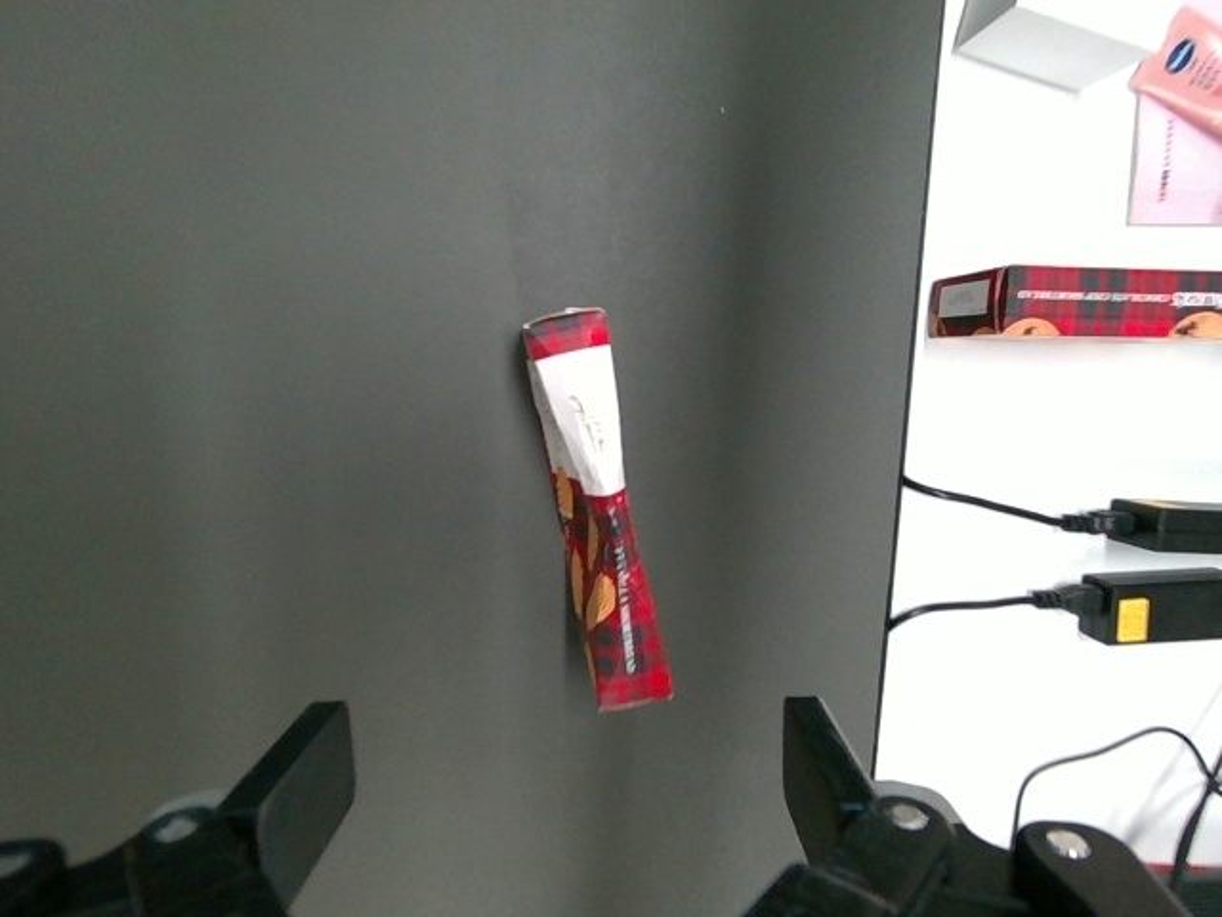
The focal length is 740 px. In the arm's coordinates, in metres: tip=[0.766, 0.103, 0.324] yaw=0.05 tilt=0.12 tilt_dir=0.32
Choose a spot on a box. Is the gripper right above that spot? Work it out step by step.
Box: pixel (596, 512)
Where the gripper would land: (539, 483)
Gap right in the image ~ 0.027 m
Gap up in the image ~ 0.001 m
Image right, in the arm's axes = (cos(yaw), sin(yaw)) = (cos(0.05), sin(0.05)) = (0.999, 0.050)
Image up, in the arm's axes = (-sin(yaw), cos(yaw)) = (-0.050, 0.999)
Move = gap right * image right + gap up * image up = 0.027 * (0.999, 0.050) + 0.001 * (-0.050, 0.999) = (0.027, 0.002) m
New position = tip + move = (0.766, 0.103) + (0.027, 0.002) = (0.793, 0.105) m
Distance to move = sqrt(0.027**2 + 0.002**2) = 0.027 m
Lined up (within 0.02 m)? 0.027 >= 0.02, so no
